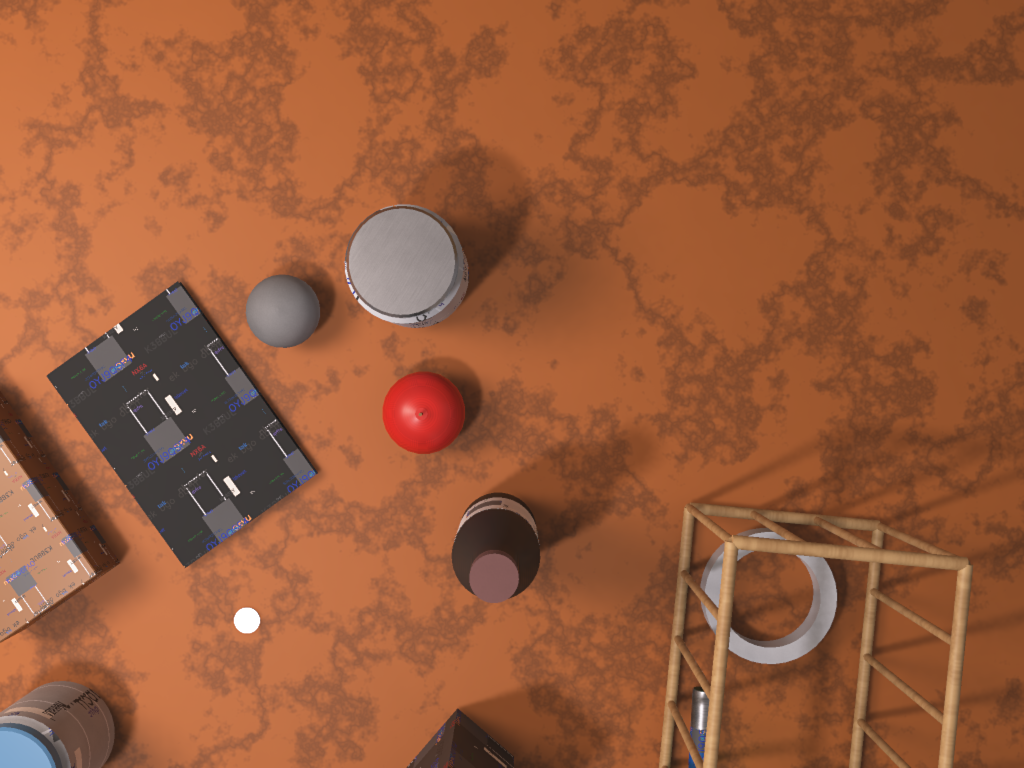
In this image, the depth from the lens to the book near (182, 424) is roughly 102.2 cm.
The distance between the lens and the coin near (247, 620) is 103.2 cm.
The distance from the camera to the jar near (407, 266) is 89.6 cm.
